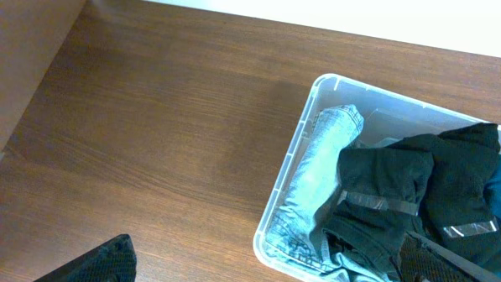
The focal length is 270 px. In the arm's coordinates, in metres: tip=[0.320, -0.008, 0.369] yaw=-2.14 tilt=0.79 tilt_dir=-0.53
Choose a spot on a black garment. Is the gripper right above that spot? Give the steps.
Black garment: at (420, 197)
Where the gripper would land: (276, 246)
Error right in the picture: about 0.168 m
Error up in the picture: about 0.054 m
Picture right, in the arm's axes = (cos(yaw), sin(yaw)) = (cos(-2.14), sin(-2.14)) = (-0.539, -0.842)
Picture up, in the arm's axes = (-sin(yaw), cos(yaw)) = (0.842, -0.539)
Move = error right * picture right + error up * picture up = 0.168 * (-0.539, -0.842) + 0.054 * (0.842, -0.539) = (-0.045, -0.171) m
Target = tip + move = (0.320, -0.008) + (-0.045, -0.171) = (0.275, -0.179) m
Length of the move = sqrt((-0.045)^2 + (-0.171)^2) = 0.177 m
Lined up (within 0.02 m)? 0.177 >= 0.02, so no
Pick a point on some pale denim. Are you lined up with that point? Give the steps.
Pale denim: at (315, 181)
Where the gripper would land: (276, 246)
Error right in the picture: about 0.051 m
Error up in the picture: about 0.082 m
Picture right, in the arm's axes = (cos(yaw), sin(yaw)) = (cos(-2.14), sin(-2.14)) = (-0.539, -0.842)
Picture up, in the arm's axes = (-sin(yaw), cos(yaw)) = (0.842, -0.539)
Move = error right * picture right + error up * picture up = 0.051 * (-0.539, -0.842) + 0.082 * (0.842, -0.539) = (0.042, -0.087) m
Target = tip + move = (0.320, -0.008) + (0.042, -0.087) = (0.362, -0.095) m
Length of the move = sqrt(0.042^2 + (-0.087)^2) = 0.097 m
Lined up (within 0.02 m)? 0.097 >= 0.02, so no
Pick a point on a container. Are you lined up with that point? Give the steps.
Container: at (289, 159)
Where the gripper would land: (276, 246)
Error right in the picture: about 0.016 m
Error up in the picture: about 0.108 m
Picture right, in the arm's axes = (cos(yaw), sin(yaw)) = (cos(-2.14), sin(-2.14)) = (-0.539, -0.842)
Picture up, in the arm's axes = (-sin(yaw), cos(yaw)) = (0.842, -0.539)
Move = error right * picture right + error up * picture up = 0.016 * (-0.539, -0.842) + 0.108 * (0.842, -0.539) = (0.082, -0.072) m
Target = tip + move = (0.320, -0.008) + (0.082, -0.072) = (0.402, -0.080) m
Length of the move = sqrt(0.082^2 + (-0.072)^2) = 0.109 m
Lined up (within 0.02 m)? 0.109 >= 0.02, so no
